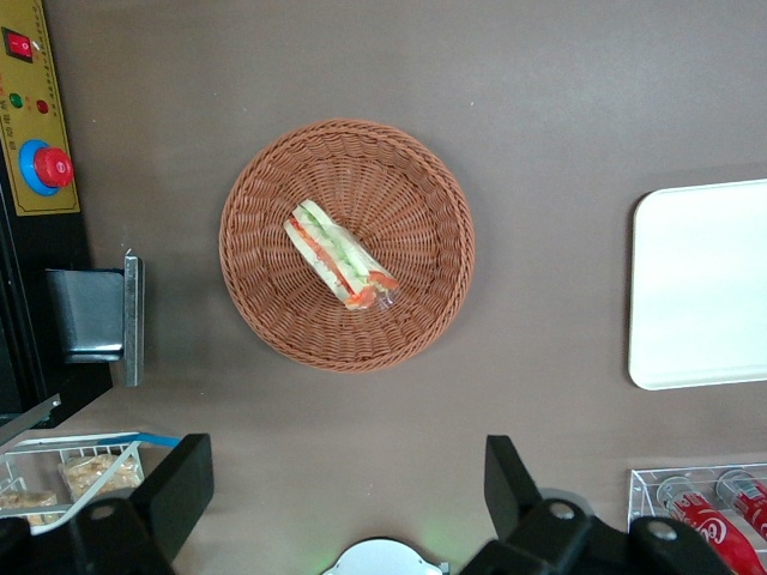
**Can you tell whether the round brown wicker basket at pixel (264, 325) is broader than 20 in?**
no

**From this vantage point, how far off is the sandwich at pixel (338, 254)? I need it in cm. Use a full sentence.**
The distance from the camera to the sandwich at pixel (338, 254) is 48.8 cm.

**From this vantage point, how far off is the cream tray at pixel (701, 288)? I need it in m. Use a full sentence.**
The camera sees the cream tray at pixel (701, 288) at a depth of 0.590 m.

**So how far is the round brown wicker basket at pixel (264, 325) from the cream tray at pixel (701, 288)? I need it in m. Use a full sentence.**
A straight line from the round brown wicker basket at pixel (264, 325) to the cream tray at pixel (701, 288) would be 0.553 m long.

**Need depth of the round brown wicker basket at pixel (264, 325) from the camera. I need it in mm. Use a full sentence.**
Along the camera's viewing axis, the round brown wicker basket at pixel (264, 325) is 560 mm out.

